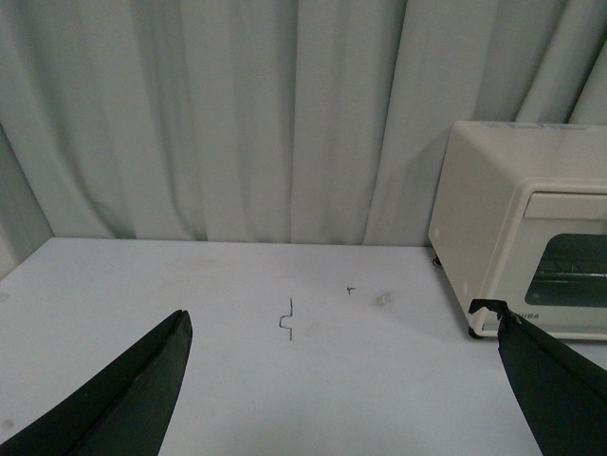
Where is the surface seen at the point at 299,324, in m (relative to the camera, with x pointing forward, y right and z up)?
(0.453, -0.005, -0.108)

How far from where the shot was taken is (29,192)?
0.55 meters

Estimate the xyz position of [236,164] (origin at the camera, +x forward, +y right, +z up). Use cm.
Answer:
(51.4, -9.0, 9.3)

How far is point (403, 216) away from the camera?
55.7cm

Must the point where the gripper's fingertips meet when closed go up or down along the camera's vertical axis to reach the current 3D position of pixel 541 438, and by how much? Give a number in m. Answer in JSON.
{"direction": "down", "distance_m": 0.024}

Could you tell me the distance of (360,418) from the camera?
1.145 feet

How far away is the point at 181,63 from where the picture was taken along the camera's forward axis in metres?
0.45

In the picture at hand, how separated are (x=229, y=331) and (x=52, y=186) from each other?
350mm

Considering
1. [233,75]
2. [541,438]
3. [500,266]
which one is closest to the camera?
[541,438]

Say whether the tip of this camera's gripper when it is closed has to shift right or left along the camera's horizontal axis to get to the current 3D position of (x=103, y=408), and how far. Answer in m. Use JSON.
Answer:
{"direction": "left", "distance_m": 0.044}

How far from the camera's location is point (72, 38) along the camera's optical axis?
439 mm

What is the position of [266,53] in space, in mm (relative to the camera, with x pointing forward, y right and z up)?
(440, -42, 209)

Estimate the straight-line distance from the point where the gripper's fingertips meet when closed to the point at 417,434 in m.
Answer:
0.30

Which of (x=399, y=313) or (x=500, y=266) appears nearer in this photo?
(x=500, y=266)

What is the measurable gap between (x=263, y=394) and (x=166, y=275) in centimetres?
24.4

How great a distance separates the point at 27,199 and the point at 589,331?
757mm

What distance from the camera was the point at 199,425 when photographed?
1.111ft

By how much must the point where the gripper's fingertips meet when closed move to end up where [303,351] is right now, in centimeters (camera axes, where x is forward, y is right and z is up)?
(31.5, -0.8, -10.8)

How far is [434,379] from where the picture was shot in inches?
15.24

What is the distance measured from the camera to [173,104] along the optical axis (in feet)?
1.57

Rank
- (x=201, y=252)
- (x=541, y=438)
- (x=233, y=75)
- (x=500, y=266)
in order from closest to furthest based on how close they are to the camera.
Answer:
(x=541, y=438)
(x=500, y=266)
(x=233, y=75)
(x=201, y=252)

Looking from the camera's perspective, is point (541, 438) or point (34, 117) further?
point (34, 117)

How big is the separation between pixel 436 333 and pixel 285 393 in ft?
0.63

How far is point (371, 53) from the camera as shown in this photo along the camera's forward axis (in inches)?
17.05

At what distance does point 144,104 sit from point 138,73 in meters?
0.04

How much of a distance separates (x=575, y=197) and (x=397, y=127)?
22.1cm

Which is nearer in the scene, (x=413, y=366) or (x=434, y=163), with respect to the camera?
(x=413, y=366)
